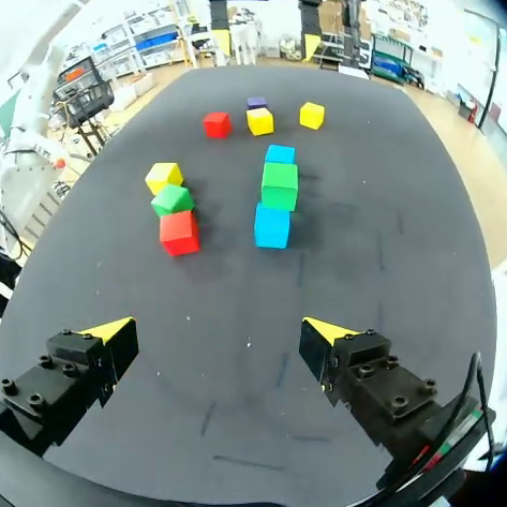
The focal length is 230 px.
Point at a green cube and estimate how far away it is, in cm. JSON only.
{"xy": [280, 177], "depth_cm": 17.8}
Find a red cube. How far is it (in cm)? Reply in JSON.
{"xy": [178, 227], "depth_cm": 20.5}
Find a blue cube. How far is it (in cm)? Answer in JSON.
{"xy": [273, 223], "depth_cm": 19.1}
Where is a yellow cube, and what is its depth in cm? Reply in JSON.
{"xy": [163, 174], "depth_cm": 24.8}
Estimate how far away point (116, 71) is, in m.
3.268
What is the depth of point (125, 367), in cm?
8.4
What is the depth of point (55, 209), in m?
0.522
